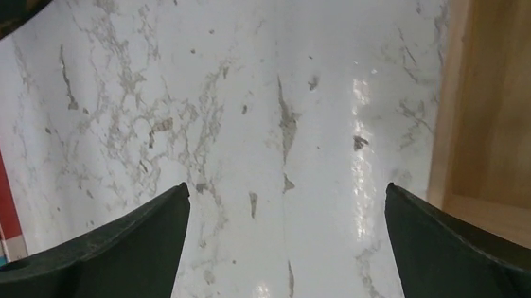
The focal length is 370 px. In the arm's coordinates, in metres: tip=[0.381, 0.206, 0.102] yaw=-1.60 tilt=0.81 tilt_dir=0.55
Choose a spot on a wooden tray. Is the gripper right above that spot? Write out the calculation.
Wooden tray: at (514, 161)
Spot straight below the gripper: (360, 150)
Error right in the picture: about 0.081 m
Error up in the picture: about 0.004 m
Picture right, in the arm's axes = (cos(yaw), sin(yaw)) = (cos(-1.60), sin(-1.60)) = (-0.029, -1.000)
Picture up, in the arm's axes = (-sin(yaw), cos(yaw)) = (1.000, -0.029)
Move = error right * picture right + error up * picture up = 0.081 * (-0.029, -1.000) + 0.004 * (1.000, -0.029) = (0.002, -0.081) m
New position = tip + move = (0.381, 0.206) + (0.002, -0.081) = (0.383, 0.125) m
Distance to move = sqrt(0.002^2 + (-0.081)^2) = 0.081 m
Lined up (within 0.02 m)? 0.081 >= 0.02, so no
